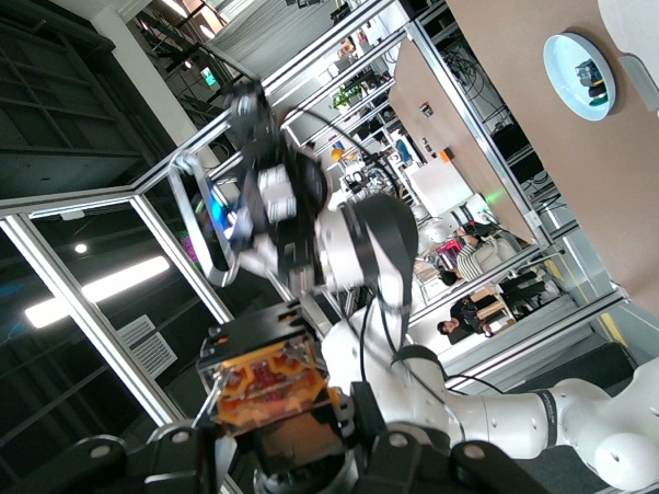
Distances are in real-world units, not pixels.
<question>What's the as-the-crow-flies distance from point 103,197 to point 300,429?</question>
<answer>About 1409 millimetres</answer>
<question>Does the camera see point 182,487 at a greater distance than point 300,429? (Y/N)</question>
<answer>N</answer>
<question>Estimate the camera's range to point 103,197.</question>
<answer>About 1332 millimetres</answer>
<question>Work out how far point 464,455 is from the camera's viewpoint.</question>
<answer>About 105 millimetres</answer>
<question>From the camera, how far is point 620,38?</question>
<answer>About 412 millimetres</answer>
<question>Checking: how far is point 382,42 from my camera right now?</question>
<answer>About 1965 millimetres</answer>
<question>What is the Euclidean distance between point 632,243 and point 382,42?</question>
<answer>About 1407 millimetres</answer>
